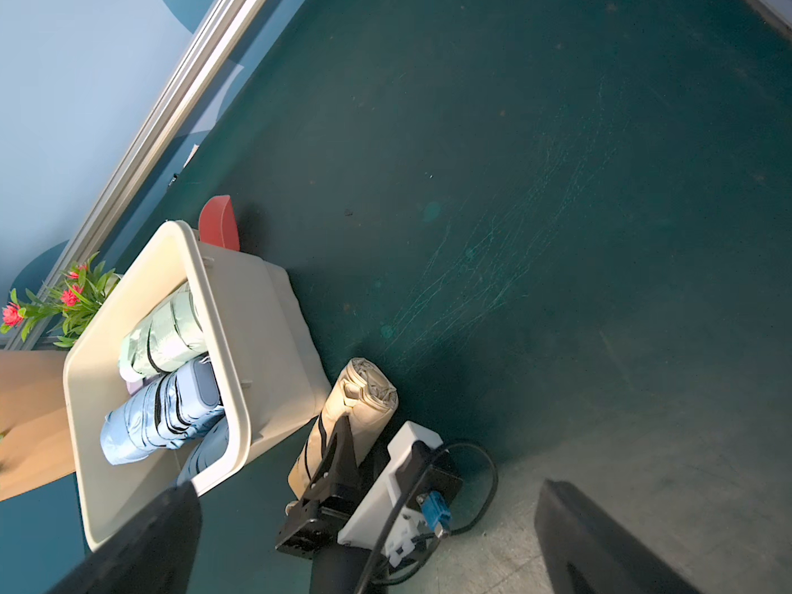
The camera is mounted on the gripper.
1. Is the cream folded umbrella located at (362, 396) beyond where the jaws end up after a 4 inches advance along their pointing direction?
yep
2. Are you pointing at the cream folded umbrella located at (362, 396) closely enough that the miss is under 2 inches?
nope
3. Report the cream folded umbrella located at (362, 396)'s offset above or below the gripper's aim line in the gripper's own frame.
down by 5.3 inches
